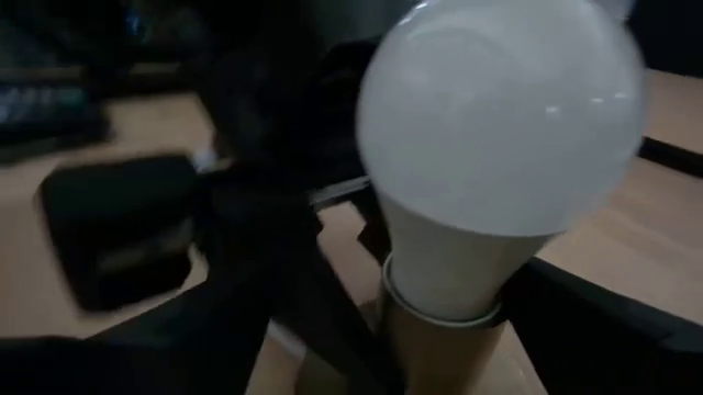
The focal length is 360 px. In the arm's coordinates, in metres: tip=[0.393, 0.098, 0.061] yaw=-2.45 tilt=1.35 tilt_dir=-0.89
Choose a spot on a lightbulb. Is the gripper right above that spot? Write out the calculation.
Lightbulb: at (500, 143)
Going straight down, the gripper lands: below the image
Error right in the image ≈ 0.013 m
Error up in the image ≈ -0.024 m (measured in the arm's xy plane; from this camera angle, the point appears above the landing spot)
Image right, in the arm's axes = (cos(yaw), sin(yaw)) = (cos(-2.45), sin(-2.45)) = (-0.770, -0.638)
Image up, in the arm's axes = (-sin(yaw), cos(yaw)) = (0.638, -0.770)
Move = error right × image right + error up × image up = 0.013 × (-0.770, -0.638) + (-0.024) × (0.638, -0.770) = (-0.025, 0.010) m
New position = tip + move = (0.393, 0.098) + (-0.025, 0.010) = (0.368, 0.108) m
Length of the move = √((-0.025)² + 0.010²) = 0.027 m
Lined up (within 0.02 m)? 0.027 ≥ 0.02, so no
